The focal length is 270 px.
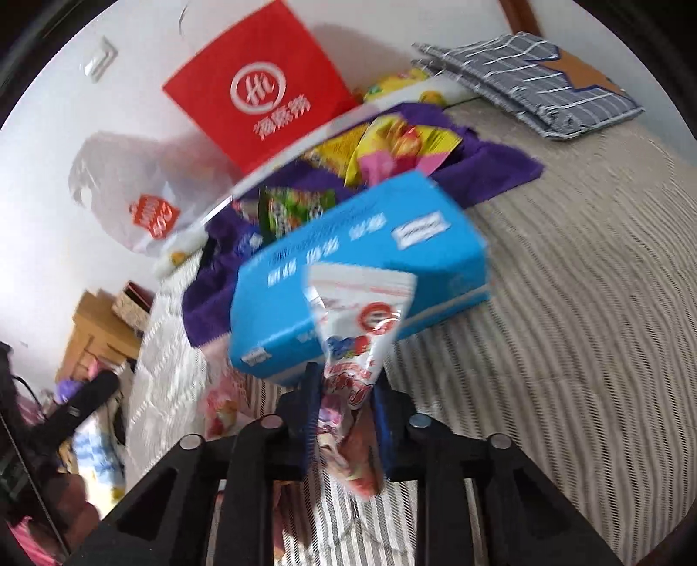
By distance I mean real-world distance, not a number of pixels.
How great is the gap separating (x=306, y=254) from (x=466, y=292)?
0.305 feet

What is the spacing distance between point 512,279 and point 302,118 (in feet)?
1.222

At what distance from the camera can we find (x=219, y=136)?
13.23 inches

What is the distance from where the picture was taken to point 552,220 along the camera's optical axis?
0.480 feet

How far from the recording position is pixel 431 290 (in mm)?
126

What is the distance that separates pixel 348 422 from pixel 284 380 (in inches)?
3.22

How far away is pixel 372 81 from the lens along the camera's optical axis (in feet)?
1.194

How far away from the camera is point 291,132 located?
1.166 feet

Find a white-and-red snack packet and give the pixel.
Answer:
(361,322)

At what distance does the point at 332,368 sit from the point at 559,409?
119 millimetres

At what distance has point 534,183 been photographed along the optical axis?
16.8 cm

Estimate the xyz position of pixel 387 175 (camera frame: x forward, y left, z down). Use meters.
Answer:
(0.195, -0.035, -0.102)

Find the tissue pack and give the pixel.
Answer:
[361,261]

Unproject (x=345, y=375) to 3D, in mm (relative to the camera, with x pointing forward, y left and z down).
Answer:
(102, -1, 28)

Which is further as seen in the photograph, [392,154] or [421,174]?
[392,154]

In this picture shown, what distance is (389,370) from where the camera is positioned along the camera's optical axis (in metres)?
0.157

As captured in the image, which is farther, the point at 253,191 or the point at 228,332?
the point at 253,191

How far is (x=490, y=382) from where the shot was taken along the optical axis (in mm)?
124

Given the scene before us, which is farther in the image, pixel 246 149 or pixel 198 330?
pixel 246 149
